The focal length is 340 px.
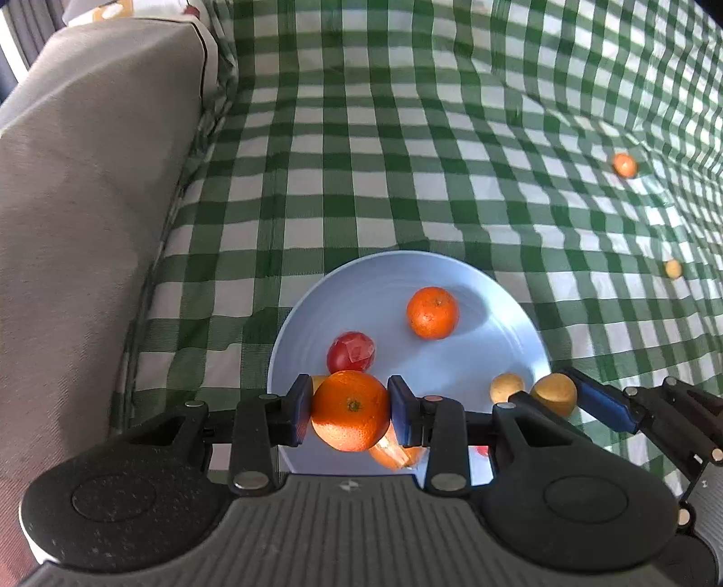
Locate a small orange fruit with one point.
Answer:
(625, 165)

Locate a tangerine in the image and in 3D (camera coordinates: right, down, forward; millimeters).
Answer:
[433,313], at (55, 9, 225)

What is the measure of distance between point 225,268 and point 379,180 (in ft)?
0.54

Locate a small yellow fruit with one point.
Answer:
(673, 269)

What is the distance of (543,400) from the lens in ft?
0.47

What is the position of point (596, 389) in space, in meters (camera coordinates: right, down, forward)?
(0.123, 0.045, 0.132)

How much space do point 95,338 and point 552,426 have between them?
226mm

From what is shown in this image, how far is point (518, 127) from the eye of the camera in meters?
0.37

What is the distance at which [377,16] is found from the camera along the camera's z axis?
322 mm

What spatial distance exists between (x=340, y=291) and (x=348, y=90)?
0.982 feet

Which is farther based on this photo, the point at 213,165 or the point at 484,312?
the point at 213,165

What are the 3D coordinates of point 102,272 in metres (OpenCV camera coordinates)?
(-0.159, -0.018, 0.170)

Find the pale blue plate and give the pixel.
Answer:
[362,280]

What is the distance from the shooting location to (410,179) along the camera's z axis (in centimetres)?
31.2

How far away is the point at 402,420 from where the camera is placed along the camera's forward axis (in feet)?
0.34

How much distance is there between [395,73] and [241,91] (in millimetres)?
206

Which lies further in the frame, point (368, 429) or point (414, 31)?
point (414, 31)

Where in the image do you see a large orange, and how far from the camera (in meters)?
(351,410), 0.125 meters

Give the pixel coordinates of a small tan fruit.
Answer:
[506, 387]

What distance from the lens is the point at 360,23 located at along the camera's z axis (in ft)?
1.08

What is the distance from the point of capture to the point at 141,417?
0.19 metres

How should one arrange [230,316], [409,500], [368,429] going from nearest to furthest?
[409,500] < [368,429] < [230,316]

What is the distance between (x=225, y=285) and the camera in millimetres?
250
